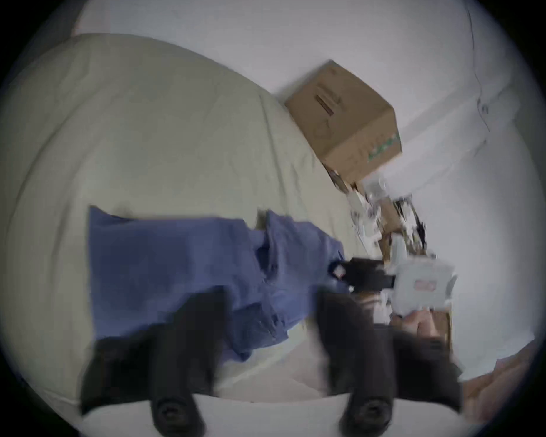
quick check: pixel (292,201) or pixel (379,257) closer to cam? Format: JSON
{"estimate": "pixel (292,201)"}
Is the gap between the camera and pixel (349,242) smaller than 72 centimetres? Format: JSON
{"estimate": true}
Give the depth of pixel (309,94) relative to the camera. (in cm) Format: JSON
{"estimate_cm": 88.3}
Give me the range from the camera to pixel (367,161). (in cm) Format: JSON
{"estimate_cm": 93.7}
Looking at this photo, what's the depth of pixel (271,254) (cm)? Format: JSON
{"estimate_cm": 23.7}
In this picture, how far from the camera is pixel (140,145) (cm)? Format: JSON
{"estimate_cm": 18.3}
